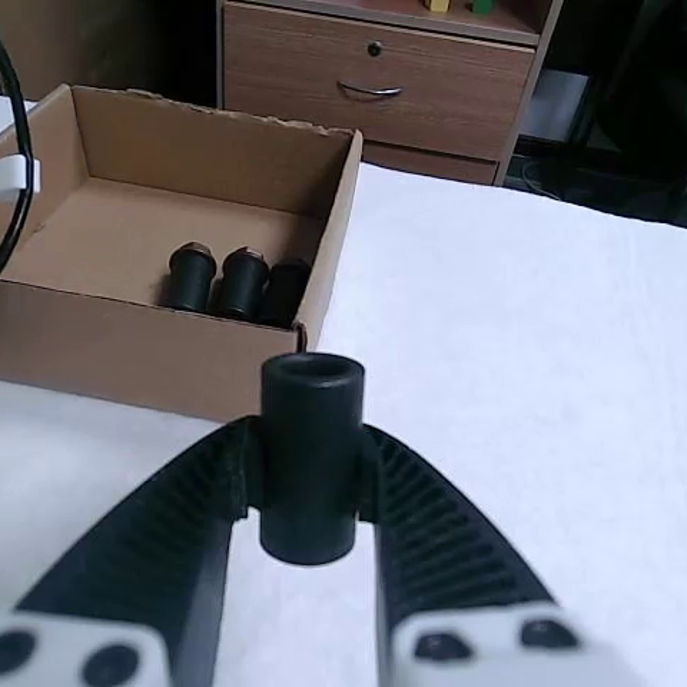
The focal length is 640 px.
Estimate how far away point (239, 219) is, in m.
0.352
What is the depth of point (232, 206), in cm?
36.1
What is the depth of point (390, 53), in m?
1.049
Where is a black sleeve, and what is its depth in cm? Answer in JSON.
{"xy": [311, 408], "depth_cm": 11.9}
